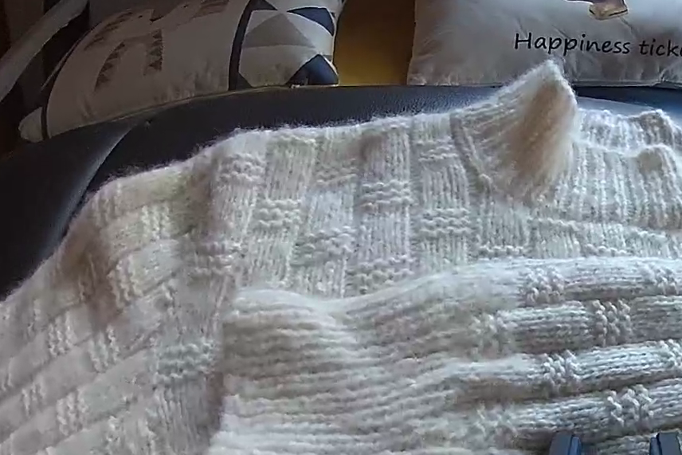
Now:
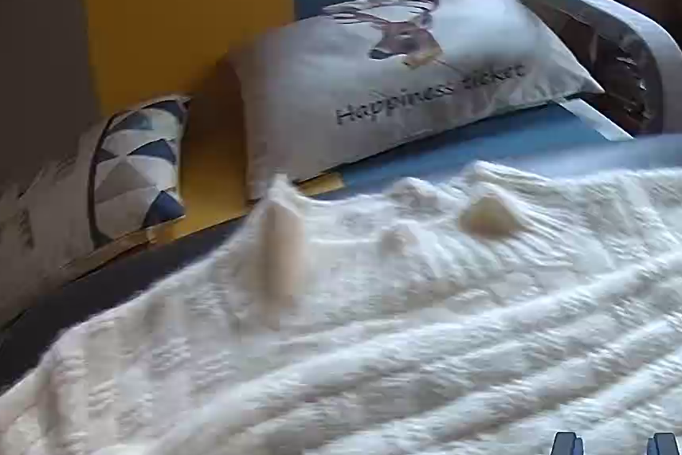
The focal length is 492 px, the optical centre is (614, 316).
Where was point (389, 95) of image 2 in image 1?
[568, 35]
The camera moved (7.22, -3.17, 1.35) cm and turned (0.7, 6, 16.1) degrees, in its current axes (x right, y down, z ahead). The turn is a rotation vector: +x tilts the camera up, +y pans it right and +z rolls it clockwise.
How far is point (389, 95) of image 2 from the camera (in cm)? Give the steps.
Match in image 1: (568, 35)
Lens distortion: too large to triangulate
Depth ≈ 54.4 cm
